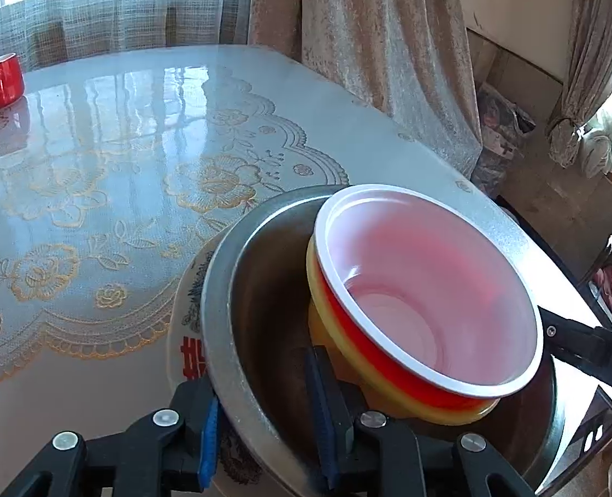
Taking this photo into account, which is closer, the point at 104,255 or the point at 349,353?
the point at 349,353

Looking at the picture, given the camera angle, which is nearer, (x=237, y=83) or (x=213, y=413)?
(x=213, y=413)

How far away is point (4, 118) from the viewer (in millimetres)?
332

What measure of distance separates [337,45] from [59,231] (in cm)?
87.4

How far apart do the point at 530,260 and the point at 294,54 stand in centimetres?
92.1

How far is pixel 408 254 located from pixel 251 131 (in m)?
0.27

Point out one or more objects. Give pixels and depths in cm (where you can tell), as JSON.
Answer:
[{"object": "red mug", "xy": [0, 81]}, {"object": "steel bowl", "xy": [265, 278]}, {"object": "white patterned plate", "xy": [188, 316], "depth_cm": 13.0}, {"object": "yellow bowl", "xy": [325, 321], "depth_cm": 11.1}, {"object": "round table", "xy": [52, 190], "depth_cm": 24.1}]

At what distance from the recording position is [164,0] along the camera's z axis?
0.76 meters

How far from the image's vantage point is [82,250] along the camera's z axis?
0.20 meters

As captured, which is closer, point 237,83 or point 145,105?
point 145,105

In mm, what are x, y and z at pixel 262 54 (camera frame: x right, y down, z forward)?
(-90, -458, 693)

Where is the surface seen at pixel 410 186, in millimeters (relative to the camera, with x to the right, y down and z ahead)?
(118, -70, 363)

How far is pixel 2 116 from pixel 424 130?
1.24 metres

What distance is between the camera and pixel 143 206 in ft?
0.82

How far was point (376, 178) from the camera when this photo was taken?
1.169 ft

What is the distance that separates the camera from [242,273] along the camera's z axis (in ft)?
0.41

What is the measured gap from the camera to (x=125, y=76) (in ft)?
1.57

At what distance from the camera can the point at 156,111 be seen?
38.4 cm
